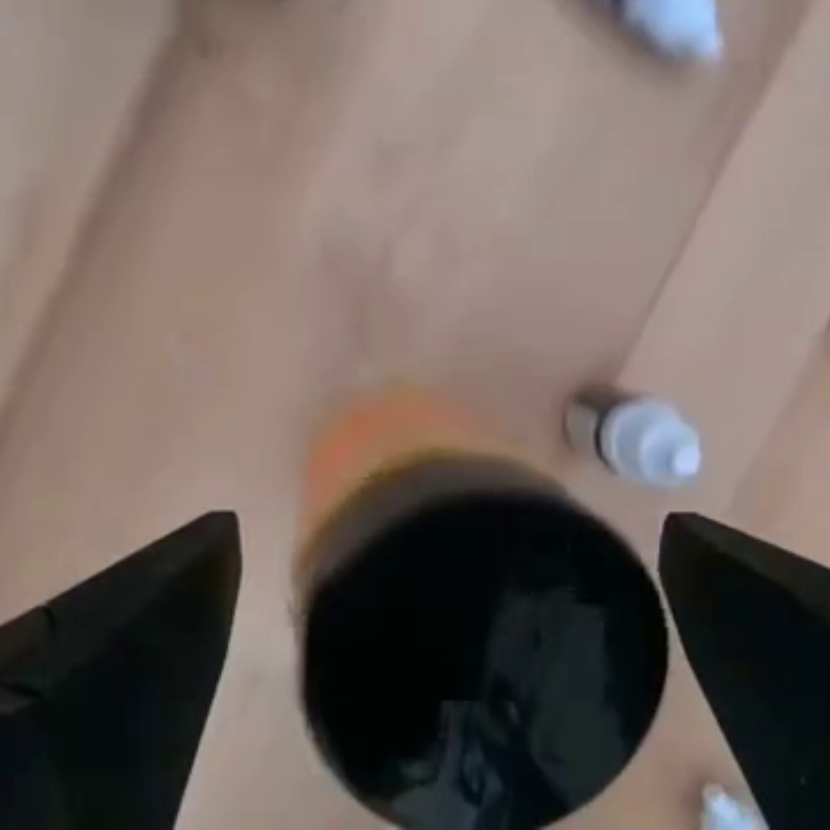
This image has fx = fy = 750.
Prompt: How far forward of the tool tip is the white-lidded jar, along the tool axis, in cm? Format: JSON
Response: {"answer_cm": 6.3}

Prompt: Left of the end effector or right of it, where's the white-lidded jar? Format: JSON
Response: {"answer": "right"}

